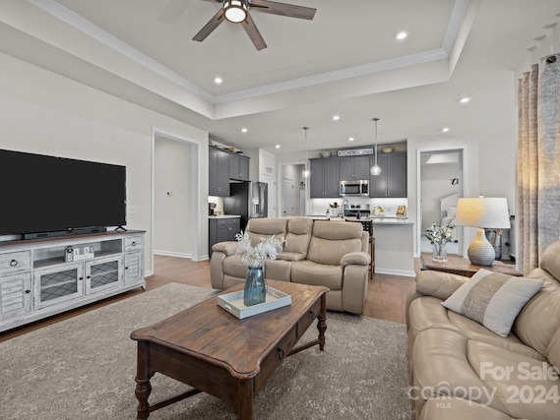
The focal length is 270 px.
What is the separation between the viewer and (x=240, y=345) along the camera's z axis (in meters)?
1.33

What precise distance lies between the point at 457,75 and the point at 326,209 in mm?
4869

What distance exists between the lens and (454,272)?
2524mm

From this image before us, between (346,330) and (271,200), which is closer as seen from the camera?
(346,330)

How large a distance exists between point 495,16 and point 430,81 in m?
1.14

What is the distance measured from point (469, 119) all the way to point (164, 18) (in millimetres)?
5191

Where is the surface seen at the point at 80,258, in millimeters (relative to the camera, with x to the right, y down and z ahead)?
(-2269, 547, 2939)

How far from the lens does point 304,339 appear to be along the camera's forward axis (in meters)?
2.37

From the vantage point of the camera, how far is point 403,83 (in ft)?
11.8

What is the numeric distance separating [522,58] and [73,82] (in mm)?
5180

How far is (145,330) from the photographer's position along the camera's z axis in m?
1.43

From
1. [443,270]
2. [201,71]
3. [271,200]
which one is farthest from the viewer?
[271,200]

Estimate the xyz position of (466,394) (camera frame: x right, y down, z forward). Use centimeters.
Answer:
(70, 69, 105)

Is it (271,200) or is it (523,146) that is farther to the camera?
(271,200)

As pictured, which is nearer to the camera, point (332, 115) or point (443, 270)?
point (443, 270)

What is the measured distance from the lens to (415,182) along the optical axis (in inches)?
253

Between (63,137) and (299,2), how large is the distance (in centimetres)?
312

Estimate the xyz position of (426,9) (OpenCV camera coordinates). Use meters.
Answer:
(1.38, -1.91, 2.63)

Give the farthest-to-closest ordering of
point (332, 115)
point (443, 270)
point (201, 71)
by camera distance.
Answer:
1. point (332, 115)
2. point (201, 71)
3. point (443, 270)

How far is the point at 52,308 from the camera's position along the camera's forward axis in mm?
2678

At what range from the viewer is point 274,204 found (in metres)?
8.21

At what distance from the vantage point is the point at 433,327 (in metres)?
1.63

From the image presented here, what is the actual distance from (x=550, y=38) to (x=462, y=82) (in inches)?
38.3
